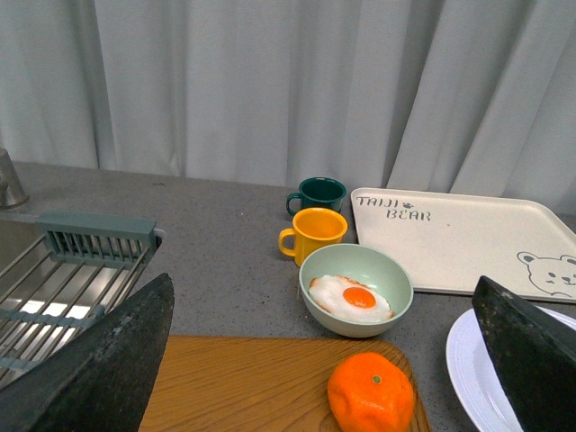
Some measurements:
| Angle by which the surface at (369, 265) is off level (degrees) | 66 |
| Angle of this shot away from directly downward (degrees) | 58 |
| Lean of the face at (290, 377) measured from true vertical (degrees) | 88 |
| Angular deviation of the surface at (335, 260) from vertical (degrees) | 22 |
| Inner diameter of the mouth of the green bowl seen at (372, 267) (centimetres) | 12.7 |
